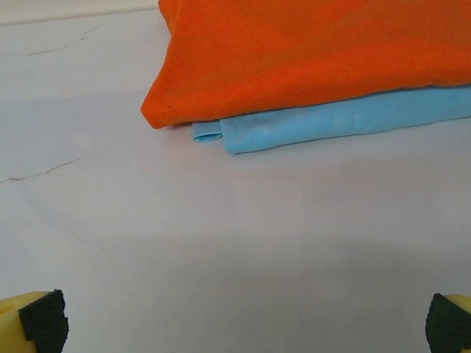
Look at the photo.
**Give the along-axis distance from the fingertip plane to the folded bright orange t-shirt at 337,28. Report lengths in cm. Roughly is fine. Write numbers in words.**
Seventeen centimetres.

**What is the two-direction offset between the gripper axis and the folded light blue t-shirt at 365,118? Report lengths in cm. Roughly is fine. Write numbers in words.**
Right by seven centimetres; up by one centimetre.

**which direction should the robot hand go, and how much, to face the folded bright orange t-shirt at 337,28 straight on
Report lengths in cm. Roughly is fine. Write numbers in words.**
Right by six centimetres; up by five centimetres.

